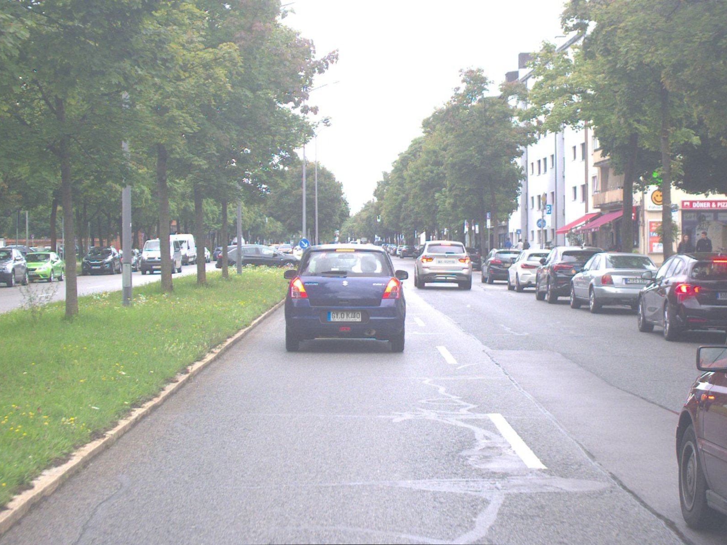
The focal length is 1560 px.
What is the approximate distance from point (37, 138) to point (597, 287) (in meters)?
17.9

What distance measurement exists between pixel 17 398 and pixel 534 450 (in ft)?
14.7

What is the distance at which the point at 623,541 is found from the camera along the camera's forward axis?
8.00m

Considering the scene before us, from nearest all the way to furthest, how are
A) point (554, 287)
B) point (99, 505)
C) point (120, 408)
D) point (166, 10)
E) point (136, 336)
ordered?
point (99, 505) → point (120, 408) → point (166, 10) → point (136, 336) → point (554, 287)

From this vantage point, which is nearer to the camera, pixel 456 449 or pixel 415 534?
pixel 415 534

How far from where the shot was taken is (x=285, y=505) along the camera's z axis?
29.5 ft

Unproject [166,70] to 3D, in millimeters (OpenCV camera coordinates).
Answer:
(-2146, -2184, 16911)

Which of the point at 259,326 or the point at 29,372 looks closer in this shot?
the point at 29,372

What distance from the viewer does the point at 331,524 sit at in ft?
27.6

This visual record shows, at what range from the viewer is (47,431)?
10.4 m

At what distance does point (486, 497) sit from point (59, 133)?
577 inches

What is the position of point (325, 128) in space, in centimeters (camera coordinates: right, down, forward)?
(-103, -387, 4207)

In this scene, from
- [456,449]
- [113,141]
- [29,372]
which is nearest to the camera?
[456,449]

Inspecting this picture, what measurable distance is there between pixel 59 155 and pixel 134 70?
7.27m

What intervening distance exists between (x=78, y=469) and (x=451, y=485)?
234 cm

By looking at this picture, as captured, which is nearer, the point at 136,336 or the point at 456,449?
the point at 456,449

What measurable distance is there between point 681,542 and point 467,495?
1683mm

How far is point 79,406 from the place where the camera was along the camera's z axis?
39.4 ft

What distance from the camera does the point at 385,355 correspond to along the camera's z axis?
20.7 metres

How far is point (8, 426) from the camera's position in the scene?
10732mm

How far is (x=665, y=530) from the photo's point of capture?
842cm

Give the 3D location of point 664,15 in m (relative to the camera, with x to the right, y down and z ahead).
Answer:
(4.85, -4.11, 25.00)

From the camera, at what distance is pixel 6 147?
22165 millimetres
